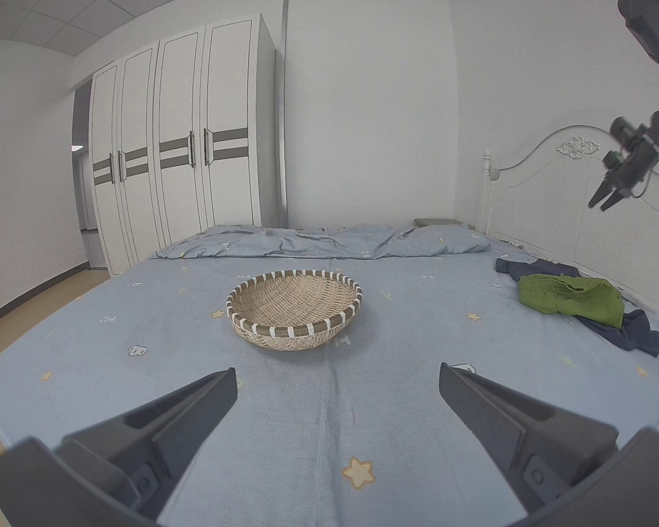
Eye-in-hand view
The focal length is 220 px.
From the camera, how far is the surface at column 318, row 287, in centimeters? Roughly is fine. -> 56
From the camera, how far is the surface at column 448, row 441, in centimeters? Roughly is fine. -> 21
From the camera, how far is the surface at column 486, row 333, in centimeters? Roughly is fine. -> 40
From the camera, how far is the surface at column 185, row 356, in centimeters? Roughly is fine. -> 36
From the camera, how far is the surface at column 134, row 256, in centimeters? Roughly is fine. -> 149
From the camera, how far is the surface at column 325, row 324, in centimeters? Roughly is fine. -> 34
